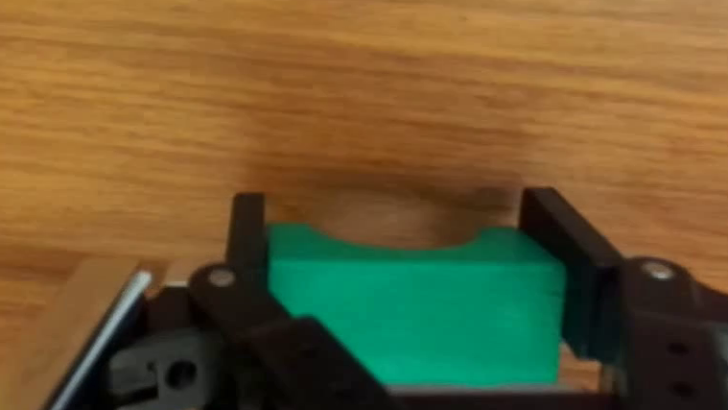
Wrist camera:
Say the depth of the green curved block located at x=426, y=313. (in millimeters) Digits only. 144
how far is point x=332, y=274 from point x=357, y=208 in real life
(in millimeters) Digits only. 40
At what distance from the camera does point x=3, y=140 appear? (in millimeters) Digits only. 166
